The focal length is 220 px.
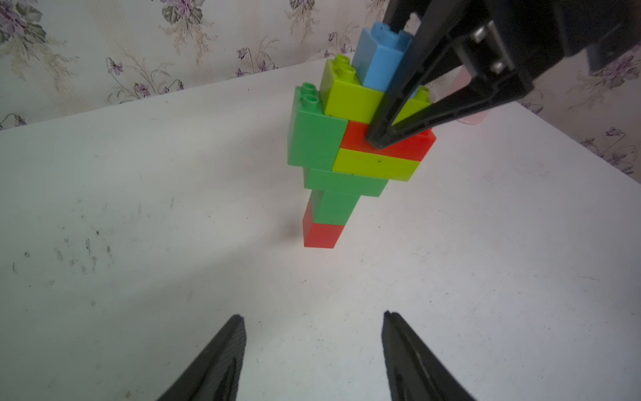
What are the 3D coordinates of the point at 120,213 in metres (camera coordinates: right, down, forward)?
(-0.244, 0.019, 0.279)

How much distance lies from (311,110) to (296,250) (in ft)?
0.634

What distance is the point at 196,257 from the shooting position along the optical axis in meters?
0.262

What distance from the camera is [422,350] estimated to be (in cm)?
7.2

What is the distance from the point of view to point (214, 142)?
356mm

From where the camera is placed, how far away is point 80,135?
33.2 centimetres

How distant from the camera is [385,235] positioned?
30.5 cm

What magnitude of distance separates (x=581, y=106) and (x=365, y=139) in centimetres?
70.9

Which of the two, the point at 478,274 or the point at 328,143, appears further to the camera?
the point at 478,274

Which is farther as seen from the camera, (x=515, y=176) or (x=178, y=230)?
(x=515, y=176)

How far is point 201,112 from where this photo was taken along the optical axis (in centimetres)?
38.9

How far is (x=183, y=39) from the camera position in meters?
0.386

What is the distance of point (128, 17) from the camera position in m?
0.332

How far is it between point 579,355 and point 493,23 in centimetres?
36.8

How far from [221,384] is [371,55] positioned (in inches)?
5.28

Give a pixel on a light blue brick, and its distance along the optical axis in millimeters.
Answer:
(379, 59), 102 millimeters

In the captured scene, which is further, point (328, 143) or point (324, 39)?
point (324, 39)

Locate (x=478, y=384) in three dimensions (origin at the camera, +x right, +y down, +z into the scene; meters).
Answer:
(0.164, 0.178, 0.228)
